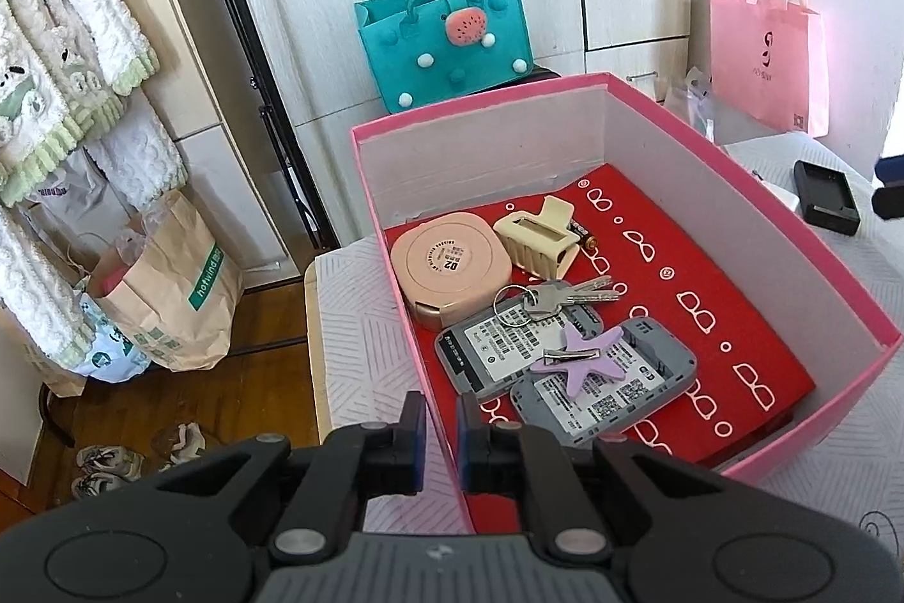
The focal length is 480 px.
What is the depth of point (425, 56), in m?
0.763
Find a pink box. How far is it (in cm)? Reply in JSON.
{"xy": [531, 138], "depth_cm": 35.5}
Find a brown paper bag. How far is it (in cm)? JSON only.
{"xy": [176, 300], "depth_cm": 90.7}
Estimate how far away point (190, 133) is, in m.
1.008
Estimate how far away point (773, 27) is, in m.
0.676
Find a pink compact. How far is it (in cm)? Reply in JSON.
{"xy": [449, 263], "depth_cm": 31.4}
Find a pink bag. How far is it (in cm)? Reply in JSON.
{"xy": [768, 48], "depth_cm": 71.6}
